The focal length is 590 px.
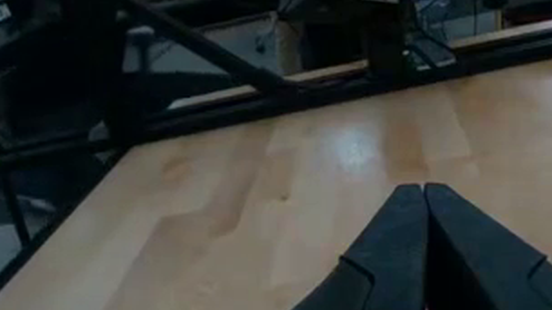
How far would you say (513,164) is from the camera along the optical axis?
48.4 cm

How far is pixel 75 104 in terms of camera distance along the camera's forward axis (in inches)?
35.88

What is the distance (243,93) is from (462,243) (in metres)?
0.765

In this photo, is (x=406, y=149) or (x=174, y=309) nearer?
(x=174, y=309)

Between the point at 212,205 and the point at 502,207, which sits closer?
the point at 502,207

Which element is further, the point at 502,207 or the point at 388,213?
the point at 502,207

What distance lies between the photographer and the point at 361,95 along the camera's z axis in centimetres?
74.8

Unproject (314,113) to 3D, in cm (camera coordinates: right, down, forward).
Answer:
(4.9, -5.2, 73.8)

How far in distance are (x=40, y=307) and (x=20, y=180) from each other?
461 millimetres

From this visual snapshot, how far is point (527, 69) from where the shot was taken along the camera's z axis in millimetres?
678

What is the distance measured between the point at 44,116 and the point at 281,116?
0.380 meters

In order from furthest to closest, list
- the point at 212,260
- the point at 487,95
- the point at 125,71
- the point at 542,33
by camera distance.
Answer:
the point at 125,71, the point at 542,33, the point at 487,95, the point at 212,260

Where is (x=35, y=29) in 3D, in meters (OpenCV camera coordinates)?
(-0.315, -0.168, 0.828)

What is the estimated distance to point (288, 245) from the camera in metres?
0.473

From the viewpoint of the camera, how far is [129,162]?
760mm

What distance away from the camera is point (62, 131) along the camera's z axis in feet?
2.895

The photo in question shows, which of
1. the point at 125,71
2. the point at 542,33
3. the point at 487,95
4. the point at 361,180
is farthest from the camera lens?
the point at 125,71

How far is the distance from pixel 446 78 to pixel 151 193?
14.75 inches

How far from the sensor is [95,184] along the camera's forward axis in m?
0.730

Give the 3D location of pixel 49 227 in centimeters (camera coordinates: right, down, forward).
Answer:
(-22.3, 7.1, 64.1)

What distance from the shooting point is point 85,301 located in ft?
1.598

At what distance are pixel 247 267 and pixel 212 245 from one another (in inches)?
2.19

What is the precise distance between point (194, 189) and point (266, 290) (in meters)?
0.223
